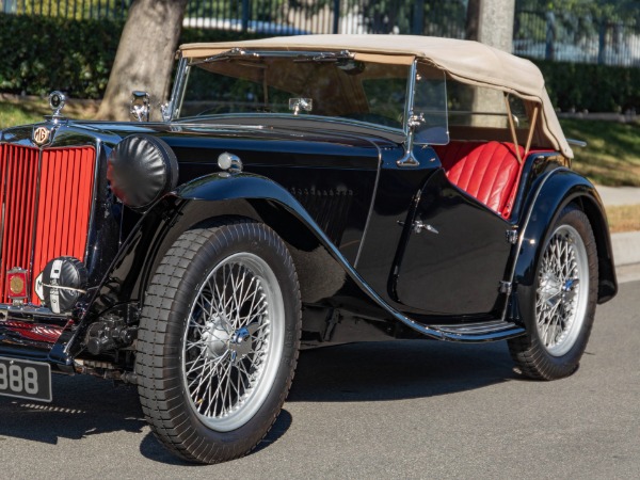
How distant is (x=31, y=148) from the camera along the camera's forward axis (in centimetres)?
445

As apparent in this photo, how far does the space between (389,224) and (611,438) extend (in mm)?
1305

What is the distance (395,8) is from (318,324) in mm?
14496

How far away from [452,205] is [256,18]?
11.7 meters

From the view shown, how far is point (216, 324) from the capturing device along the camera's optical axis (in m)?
4.32

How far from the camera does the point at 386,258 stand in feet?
16.8

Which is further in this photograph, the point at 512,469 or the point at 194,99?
the point at 194,99

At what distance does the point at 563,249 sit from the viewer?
6230mm

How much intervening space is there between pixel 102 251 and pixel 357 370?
2.10 meters

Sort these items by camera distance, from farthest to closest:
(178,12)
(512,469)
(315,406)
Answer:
(178,12)
(315,406)
(512,469)

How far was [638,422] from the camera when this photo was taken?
16.8ft

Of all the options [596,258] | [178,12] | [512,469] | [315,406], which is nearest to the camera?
[512,469]

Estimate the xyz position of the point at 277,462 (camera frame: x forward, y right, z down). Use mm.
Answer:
(4328, -158, 832)

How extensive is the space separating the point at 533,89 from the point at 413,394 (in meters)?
1.80

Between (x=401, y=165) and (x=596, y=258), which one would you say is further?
(x=596, y=258)

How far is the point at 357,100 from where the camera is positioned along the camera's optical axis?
5703 mm

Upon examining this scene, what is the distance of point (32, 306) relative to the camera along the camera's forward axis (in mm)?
4336

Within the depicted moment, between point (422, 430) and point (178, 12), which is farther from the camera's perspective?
point (178, 12)

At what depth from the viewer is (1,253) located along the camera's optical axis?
4.47 m

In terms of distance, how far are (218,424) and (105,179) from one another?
0.99 m

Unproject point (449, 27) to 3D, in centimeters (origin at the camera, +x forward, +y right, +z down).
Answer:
(1948, 218, -359)

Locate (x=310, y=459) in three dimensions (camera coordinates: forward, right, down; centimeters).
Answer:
(439, -3, 83)

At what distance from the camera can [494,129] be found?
6.66 m
